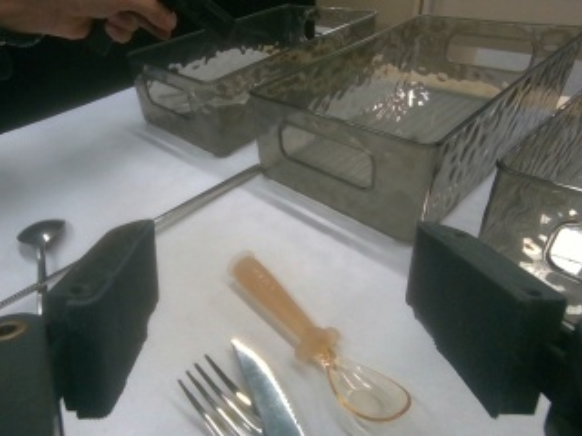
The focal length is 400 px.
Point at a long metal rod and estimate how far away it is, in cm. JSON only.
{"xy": [195, 204], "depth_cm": 33.0}
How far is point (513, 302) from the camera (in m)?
0.068
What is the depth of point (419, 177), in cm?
23.1
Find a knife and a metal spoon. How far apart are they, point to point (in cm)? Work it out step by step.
Knife: at (270, 398), depth ≈ 19.0 cm
Metal spoon: at (42, 231), depth ≈ 32.1 cm
Gap in the image plane ≈ 19.3 cm
Depth gap = 32.1 - 19.0 = 13.1 cm
Distance = √(gap in the image plane² + depth gap²) = √(19.3² + 13.1²) = 23.3 cm
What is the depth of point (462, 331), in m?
0.083
